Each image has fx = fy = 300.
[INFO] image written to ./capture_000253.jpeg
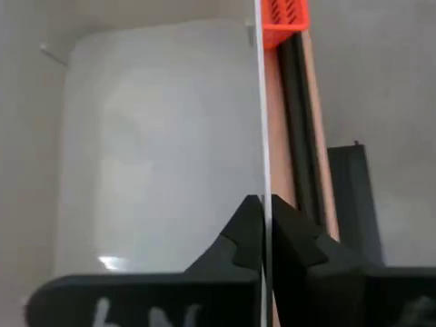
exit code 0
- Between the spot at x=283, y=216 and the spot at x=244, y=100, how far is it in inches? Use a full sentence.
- The vector from the spot at x=244, y=100 to the spot at x=283, y=216 has a length of 4.0 in.
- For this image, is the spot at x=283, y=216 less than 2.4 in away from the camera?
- Nope.
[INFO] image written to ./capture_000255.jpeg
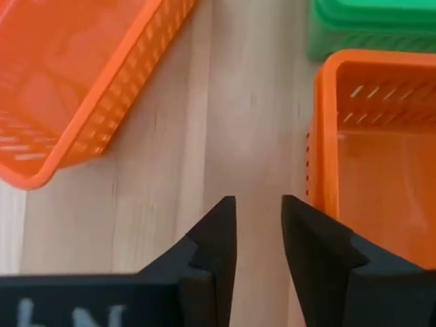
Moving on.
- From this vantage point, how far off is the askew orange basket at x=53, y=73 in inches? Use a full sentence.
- The distance from the camera to the askew orange basket at x=53, y=73 comes out to 6.5 in.
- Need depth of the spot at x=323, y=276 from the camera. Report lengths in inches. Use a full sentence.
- The camera sees the spot at x=323, y=276 at a depth of 2.8 in.
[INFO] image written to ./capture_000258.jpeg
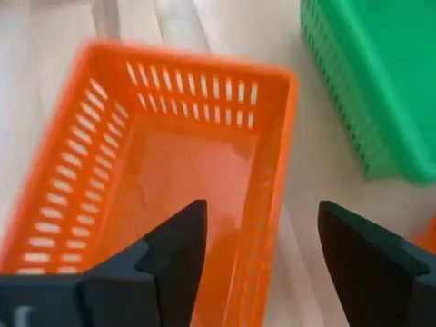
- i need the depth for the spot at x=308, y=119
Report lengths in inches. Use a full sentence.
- The distance between the lens and the spot at x=308, y=119 is 8.3 in.
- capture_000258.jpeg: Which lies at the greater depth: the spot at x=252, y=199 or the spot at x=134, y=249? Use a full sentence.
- Of the spot at x=252, y=199 and the spot at x=134, y=249, the more distant from the viewpoint is the spot at x=252, y=199.
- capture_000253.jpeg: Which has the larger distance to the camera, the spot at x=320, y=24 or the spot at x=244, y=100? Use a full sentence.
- Seen from the camera, of the spot at x=320, y=24 and the spot at x=244, y=100 the further one is the spot at x=320, y=24.
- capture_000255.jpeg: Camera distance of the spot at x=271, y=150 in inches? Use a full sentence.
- The spot at x=271, y=150 lies at roughly 6.5 in from the camera.
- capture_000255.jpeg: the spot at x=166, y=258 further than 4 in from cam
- Nope.
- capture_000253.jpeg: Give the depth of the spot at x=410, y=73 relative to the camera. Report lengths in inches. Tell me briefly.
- The scene depth at the spot at x=410, y=73 is 49.2 in.
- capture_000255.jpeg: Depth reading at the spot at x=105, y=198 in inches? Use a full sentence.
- Measured from the camera, the spot at x=105, y=198 is 6.4 in away.
